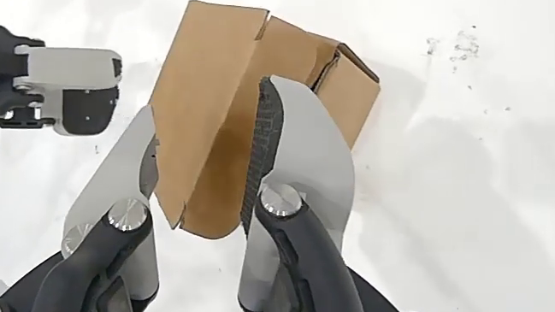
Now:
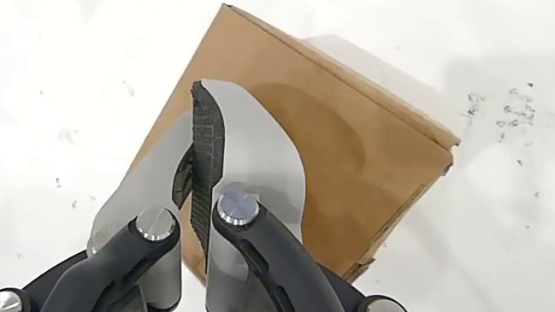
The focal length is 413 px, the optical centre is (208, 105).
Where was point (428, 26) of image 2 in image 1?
out of view
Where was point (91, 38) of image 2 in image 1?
[130, 27]
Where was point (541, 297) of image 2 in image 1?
[496, 198]
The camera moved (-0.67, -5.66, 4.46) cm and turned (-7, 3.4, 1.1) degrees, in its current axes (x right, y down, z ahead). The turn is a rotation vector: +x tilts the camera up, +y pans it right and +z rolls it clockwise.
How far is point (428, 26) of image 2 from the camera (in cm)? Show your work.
Match in image 1: out of view, so can't triangulate
Depth ≈ 17.0 cm
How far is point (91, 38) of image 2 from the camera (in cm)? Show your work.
Match in image 1: (130, 27)
Lens distortion: small
With the camera's turn undone = (130, 27) rotated by (7, -3.4, -1.1) degrees = (99, -26)
Parallax in y = -26 - 38 = -64 px
Pixels from centre = -26 - 105 = -131 px
Depth = (focal length × move down - pixels from centre × move ahead) / parallax = (413 × (-5.66) - (-131) × 4.46) / (-64) = (-2337.58 - (-584.26)) / (-64) = -1753.32 / (-64) = 27.4 cm
